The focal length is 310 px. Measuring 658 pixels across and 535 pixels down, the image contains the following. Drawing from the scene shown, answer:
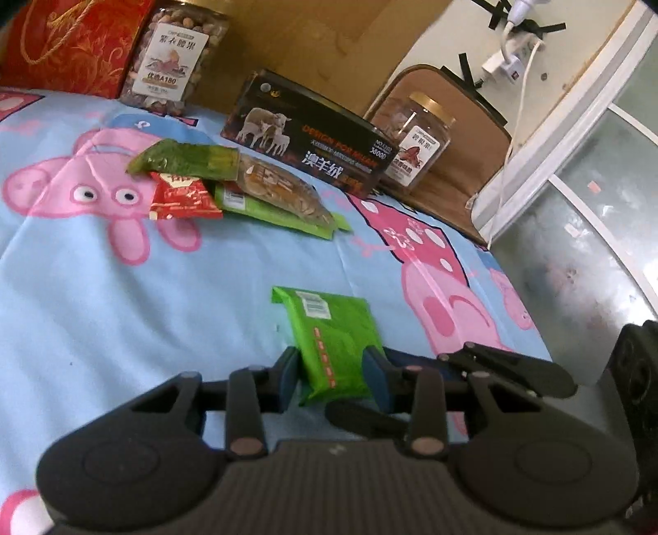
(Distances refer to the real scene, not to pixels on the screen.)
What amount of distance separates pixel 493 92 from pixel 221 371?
0.679 metres

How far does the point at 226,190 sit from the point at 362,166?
19.4cm

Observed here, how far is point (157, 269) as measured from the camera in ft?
0.478

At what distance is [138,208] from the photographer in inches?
6.41

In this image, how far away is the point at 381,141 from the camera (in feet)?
1.085

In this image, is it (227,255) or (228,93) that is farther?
(228,93)

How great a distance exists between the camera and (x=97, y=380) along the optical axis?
0.093 metres

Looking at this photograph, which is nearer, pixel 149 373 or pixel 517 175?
pixel 149 373

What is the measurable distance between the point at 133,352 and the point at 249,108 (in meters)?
0.278

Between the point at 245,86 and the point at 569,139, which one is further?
the point at 569,139

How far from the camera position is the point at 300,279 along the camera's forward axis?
208mm

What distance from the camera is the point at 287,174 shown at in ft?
0.853

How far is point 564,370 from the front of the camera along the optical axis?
16.0 centimetres

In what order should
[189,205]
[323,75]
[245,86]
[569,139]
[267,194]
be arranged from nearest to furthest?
[189,205] → [267,194] → [245,86] → [323,75] → [569,139]

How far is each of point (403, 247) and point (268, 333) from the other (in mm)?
219

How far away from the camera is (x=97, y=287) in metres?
0.116

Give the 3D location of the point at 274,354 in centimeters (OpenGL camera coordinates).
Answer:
(-3.2, -3.8, -15.6)

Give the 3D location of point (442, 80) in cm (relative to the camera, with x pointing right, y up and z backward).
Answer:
(19.3, 36.8, -44.3)

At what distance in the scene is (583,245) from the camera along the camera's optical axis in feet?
1.612

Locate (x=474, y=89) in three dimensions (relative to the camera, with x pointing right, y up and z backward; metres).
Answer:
(0.274, 0.381, -0.473)

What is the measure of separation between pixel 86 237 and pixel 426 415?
0.179 m

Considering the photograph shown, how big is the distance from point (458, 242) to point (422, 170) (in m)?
0.139

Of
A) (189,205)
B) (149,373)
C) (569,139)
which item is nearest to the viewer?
(149,373)
